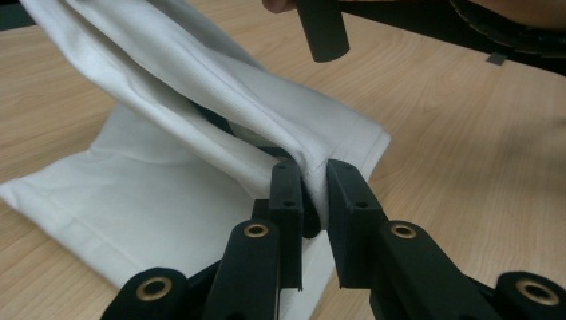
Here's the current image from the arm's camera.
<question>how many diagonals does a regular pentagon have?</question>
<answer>a regular pentagon has five diagonals.</answer>
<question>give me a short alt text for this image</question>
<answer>black gripper jaws pinching white fabric above a pale wood-grain table.</answer>
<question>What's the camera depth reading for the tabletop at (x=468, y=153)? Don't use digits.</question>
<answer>Twenty-five centimetres.</answer>
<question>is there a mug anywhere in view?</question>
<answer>no, there's no mug</answer>
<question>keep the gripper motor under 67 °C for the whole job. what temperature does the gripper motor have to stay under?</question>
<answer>it has to stay under 67 °C.</answer>
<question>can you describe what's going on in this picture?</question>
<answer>a black gripper is pinching a piece of white fabric and part of the fabric is lifted off a light wood-grain surface. the rest of it lies flat underneath. at the top there's some other dark equipment, with a bit of what looks like a hand at the edge.</answer>
